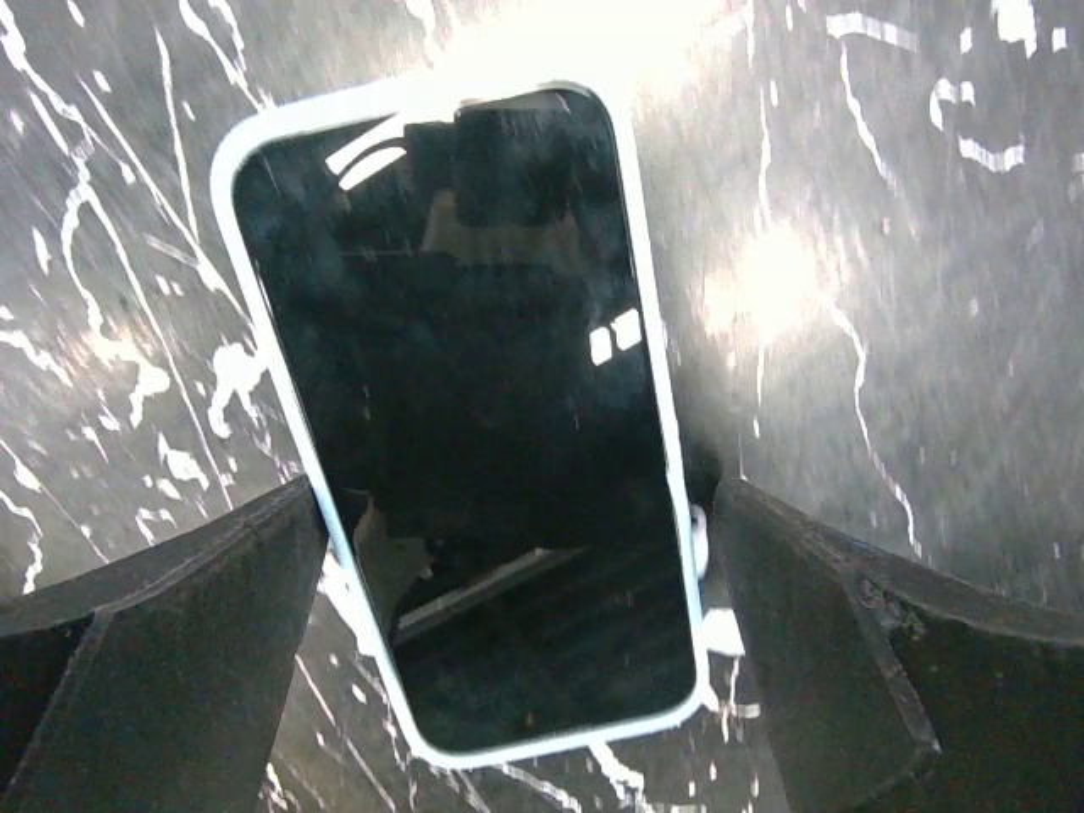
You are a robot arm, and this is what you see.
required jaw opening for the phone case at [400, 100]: 7.5 centimeters.
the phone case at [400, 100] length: 15.4 centimeters.
